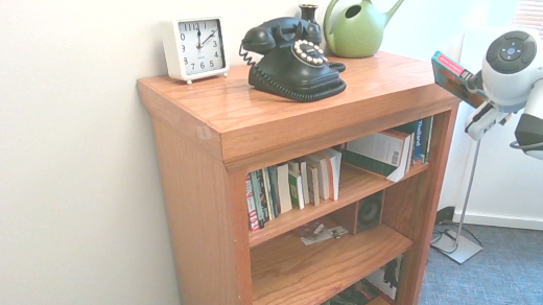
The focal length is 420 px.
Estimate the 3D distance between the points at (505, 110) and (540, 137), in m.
0.160
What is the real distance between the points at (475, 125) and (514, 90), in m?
0.145
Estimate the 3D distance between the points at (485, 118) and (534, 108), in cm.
15.4
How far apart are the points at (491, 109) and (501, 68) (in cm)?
16.3
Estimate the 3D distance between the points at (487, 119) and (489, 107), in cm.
2.6
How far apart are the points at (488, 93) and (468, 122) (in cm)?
8.3
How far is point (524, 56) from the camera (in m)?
0.607
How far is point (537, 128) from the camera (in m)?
0.622
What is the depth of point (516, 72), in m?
0.614
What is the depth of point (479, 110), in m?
0.795
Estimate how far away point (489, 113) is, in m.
0.788
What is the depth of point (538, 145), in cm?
62.3
